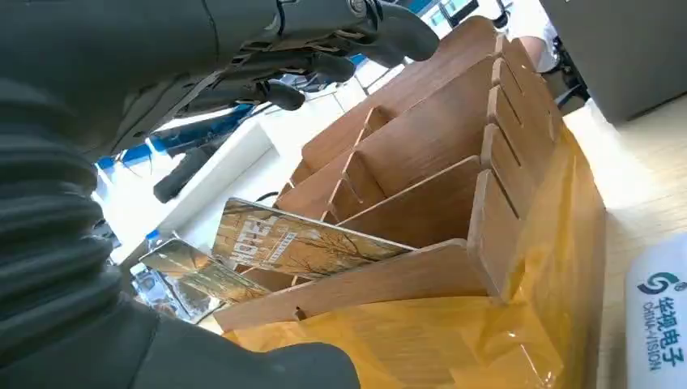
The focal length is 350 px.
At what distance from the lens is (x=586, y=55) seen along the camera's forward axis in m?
0.295

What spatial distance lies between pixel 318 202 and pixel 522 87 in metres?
0.145

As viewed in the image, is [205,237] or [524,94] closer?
[524,94]

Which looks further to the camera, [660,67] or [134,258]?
[134,258]

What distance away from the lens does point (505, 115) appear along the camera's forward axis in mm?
134

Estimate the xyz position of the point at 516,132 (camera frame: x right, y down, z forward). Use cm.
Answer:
(6.5, -2.7, 13.7)

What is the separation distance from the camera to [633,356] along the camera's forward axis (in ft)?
0.289

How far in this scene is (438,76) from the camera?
0.739ft

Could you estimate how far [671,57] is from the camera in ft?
0.911

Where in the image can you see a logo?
[659,311]

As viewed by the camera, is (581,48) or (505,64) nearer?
(505,64)

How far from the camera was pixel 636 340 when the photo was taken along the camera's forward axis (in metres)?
0.091

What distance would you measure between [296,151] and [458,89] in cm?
37.0

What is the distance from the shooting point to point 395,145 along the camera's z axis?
0.700ft

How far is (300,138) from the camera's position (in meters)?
0.541

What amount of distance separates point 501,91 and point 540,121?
38 millimetres

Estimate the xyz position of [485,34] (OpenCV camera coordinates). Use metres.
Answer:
(0.079, -0.097, 0.203)

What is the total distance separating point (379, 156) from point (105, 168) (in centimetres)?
476.3
